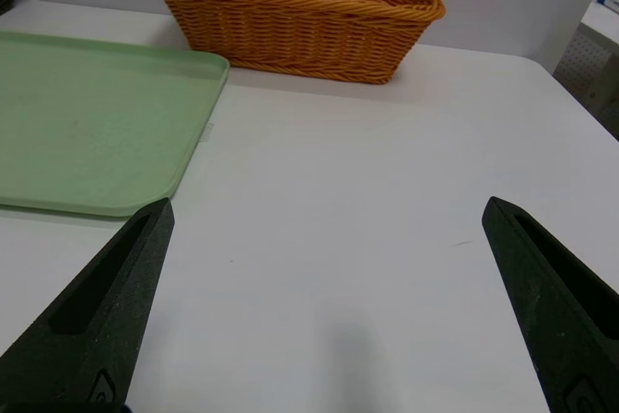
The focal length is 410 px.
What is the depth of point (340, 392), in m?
0.19
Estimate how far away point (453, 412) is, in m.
0.19
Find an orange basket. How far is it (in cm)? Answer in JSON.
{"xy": [307, 34], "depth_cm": 40.6}
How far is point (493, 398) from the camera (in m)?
0.19
